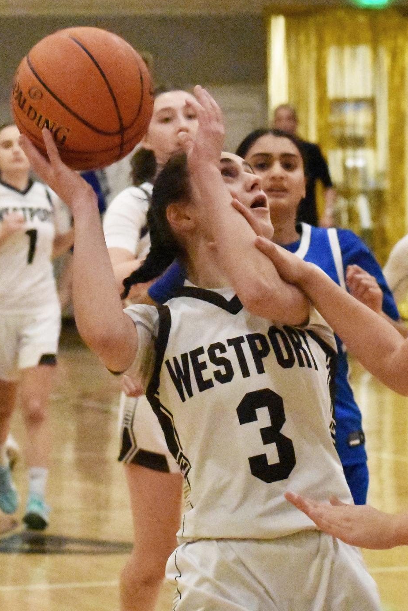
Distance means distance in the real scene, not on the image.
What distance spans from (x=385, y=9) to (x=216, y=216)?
2247 centimetres

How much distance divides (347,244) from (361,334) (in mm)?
1830

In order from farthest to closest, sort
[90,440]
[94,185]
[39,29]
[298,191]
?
[39,29] → [90,440] → [94,185] → [298,191]

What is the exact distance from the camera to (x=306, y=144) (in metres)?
10.1

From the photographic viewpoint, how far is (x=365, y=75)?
26.1 metres

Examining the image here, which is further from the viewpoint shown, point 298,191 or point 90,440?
point 90,440

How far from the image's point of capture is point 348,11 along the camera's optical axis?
84.1ft

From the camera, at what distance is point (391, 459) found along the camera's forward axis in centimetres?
1183

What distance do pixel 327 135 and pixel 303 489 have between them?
22.5 metres

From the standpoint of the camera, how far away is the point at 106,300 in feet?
11.7

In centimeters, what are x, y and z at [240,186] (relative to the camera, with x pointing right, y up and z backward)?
(7, 23, -389)

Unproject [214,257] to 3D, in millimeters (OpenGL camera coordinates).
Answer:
(20, 95, -4055)

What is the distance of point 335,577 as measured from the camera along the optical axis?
3.62 meters

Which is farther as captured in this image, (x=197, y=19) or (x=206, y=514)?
(x=197, y=19)

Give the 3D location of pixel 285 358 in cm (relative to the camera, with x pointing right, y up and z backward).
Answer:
(15, -10, -375)

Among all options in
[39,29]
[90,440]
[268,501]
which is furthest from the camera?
[39,29]

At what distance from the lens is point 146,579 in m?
5.48

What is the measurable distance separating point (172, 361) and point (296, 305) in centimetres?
30

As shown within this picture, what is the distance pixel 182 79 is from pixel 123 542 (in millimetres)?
17884

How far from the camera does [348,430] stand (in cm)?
526

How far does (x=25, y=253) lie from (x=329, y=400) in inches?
264

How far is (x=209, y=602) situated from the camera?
11.7 ft

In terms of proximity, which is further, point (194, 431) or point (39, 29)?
point (39, 29)
